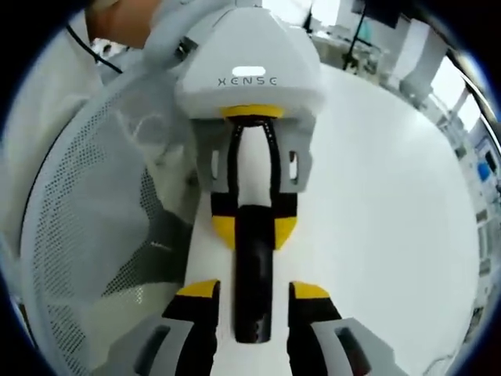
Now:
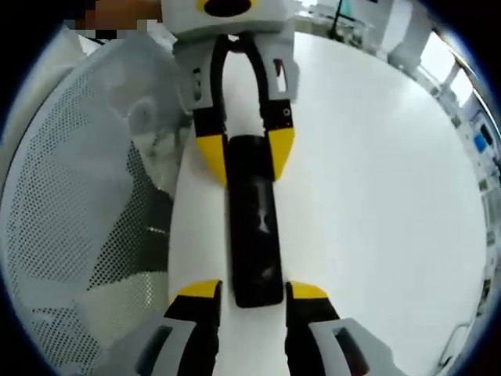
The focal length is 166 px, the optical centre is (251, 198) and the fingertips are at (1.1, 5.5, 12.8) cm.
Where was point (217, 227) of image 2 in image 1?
[224, 279]
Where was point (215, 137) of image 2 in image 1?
[229, 218]
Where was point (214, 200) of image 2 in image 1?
[223, 257]
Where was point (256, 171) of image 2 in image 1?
[260, 237]
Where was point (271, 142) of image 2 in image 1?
[275, 226]
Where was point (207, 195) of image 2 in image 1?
[218, 252]
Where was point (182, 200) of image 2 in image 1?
[195, 253]
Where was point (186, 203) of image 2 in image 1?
[199, 253]
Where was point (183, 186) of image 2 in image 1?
[197, 240]
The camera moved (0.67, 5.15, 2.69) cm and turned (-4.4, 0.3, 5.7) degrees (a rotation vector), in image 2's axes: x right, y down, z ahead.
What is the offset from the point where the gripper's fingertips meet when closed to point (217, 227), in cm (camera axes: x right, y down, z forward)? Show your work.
In image 1: (224, 279)
Lens distortion: too large to triangulate
Depth ≈ 15.1 cm
Right of the camera = (x - centre x) × depth / focal length = (217 - 251) × 15.1 / 166 = -3.1 cm
Down from the camera = (y - centre y) × depth / focal length = (227 - 198) × 15.1 / 166 = 2.6 cm
From the fingertips = (right, down, depth) - fingertips = (-3.1, 2.6, 15.1) - (1.1, 5.5, 12.8) = (-4.2, -2.9, 2.3) cm
Would closing now pinch that exact spot? no
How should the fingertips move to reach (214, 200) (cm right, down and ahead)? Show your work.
In image 1: (223, 257)
Lens distortion: small
With the camera's turn undone = (223, 257) rotated by (4.4, -0.3, -5.7) degrees = (228, 246)
Parallax in y = 246 - 200 = 46 px
Pixels from centre = 246 - 198 = 48 px
Depth = (focal length × move down - pixels from centre × move ahead) / parallax = (166 × 5.15 - 48 × 2.69) / 46 = (854.9 - 129.12) / 46 = 725.78 / 46 = 15.8 cm
Right of the camera = (x - centre x) × depth / focal length = (214 - 251) × 15.8 / 166 = -3.5 cm
Down from the camera = (y - centre y) × depth / focal length = (200 - 198) × 15.8 / 166 = 0.2 cm
From the fingertips = (right, down, depth) - fingertips = (-3.5, 0.2, 15.8) - (1.1, 5.5, 12.8) = (-4.6, -5.3, 3.0) cm
Would closing now pinch that exact spot? no
